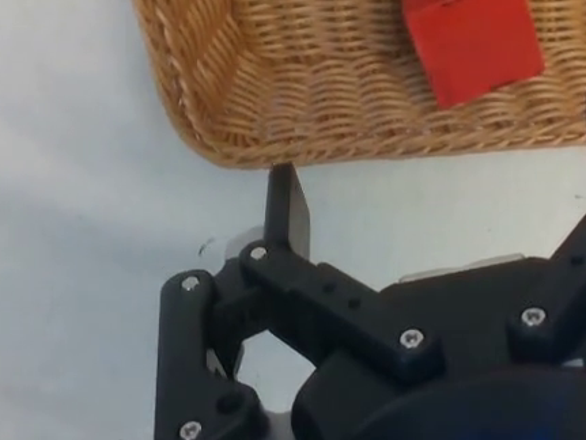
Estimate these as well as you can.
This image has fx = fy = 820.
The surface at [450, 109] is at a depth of 0.395 metres.
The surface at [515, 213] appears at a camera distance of 0.485 metres.
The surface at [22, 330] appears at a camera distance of 0.567 metres.
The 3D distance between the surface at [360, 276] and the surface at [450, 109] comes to 0.158 metres.
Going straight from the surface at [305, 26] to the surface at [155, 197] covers 0.145 metres.
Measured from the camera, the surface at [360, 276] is 0.522 metres away.
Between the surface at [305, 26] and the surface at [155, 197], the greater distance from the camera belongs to the surface at [155, 197].
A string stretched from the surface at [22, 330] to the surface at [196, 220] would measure 0.158 metres.
